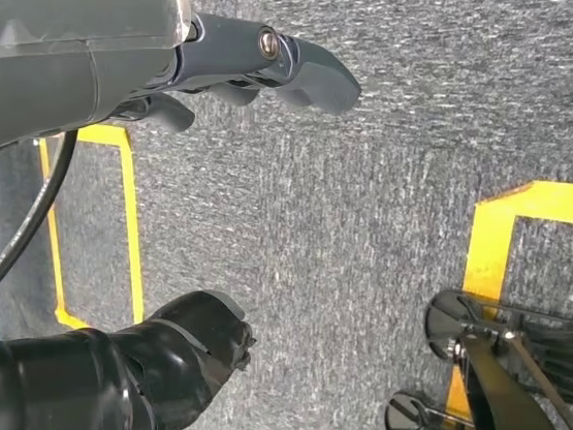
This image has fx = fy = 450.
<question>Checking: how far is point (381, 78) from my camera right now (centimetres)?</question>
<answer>It's about 51.0 centimetres away.</answer>
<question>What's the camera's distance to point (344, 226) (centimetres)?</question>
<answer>Its depth is about 58.3 centimetres.</answer>
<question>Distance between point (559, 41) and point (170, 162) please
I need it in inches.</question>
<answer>Roughly 21.8 inches.</answer>
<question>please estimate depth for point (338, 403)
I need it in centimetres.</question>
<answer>The camera is 65.6 centimetres from point (338, 403).</answer>
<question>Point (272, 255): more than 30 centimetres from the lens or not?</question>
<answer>Yes</answer>
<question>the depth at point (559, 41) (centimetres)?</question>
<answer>Somewhere near 41.4 centimetres.</answer>
